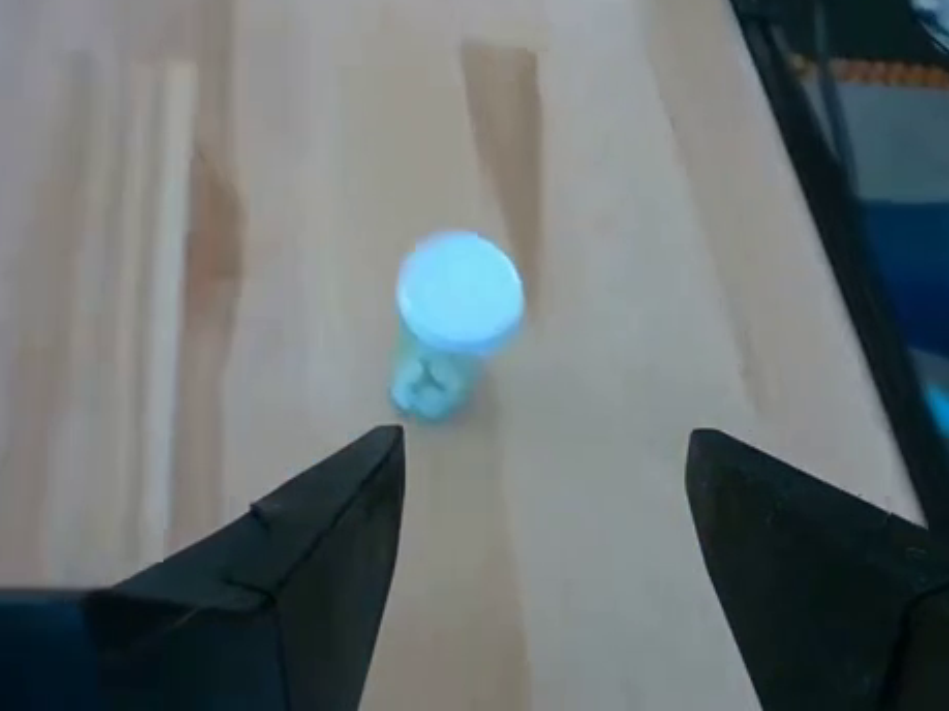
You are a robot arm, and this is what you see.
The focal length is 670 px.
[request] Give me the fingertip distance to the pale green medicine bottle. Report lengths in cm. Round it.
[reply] Roughly 5 cm
